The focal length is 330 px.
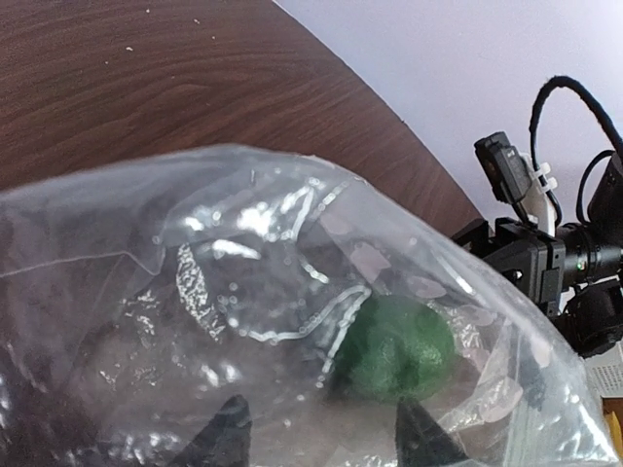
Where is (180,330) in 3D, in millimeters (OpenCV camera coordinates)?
(-72, 45, 156)

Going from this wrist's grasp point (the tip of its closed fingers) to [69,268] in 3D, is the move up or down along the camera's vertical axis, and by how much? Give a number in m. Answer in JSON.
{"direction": "up", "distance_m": 0.040}

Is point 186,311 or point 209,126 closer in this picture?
point 186,311

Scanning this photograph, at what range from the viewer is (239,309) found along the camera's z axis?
7.09 inches

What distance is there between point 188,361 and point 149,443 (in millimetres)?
47

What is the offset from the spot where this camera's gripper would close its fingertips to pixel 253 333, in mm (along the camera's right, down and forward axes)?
(-38, -2, 85)

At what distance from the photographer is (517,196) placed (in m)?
0.223

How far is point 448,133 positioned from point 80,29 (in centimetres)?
52.2

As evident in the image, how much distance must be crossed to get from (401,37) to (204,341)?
527 millimetres

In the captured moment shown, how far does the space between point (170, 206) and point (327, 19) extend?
0.493 m

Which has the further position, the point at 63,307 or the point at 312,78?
the point at 312,78

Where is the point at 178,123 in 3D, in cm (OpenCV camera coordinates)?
(-10.5, -8.9, 21.7)

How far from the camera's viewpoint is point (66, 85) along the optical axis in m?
0.170

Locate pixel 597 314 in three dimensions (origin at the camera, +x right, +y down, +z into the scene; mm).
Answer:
(348, 90, 303)

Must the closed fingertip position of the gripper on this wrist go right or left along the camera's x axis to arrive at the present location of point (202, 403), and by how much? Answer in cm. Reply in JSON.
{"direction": "left", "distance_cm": 6.0}

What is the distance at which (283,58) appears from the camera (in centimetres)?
35.6

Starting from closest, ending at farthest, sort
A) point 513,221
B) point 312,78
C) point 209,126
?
point 209,126, point 513,221, point 312,78

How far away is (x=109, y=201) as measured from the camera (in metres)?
0.163

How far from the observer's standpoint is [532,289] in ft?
0.658

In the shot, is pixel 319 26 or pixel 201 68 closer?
pixel 201 68

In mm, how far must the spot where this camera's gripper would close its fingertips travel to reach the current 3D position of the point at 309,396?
88

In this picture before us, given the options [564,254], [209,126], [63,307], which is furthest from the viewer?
[209,126]

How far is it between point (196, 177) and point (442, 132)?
43.4cm

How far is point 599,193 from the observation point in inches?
7.89

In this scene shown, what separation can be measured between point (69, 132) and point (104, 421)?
17.2 cm

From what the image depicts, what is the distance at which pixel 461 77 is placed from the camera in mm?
447

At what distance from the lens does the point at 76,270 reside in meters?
0.137
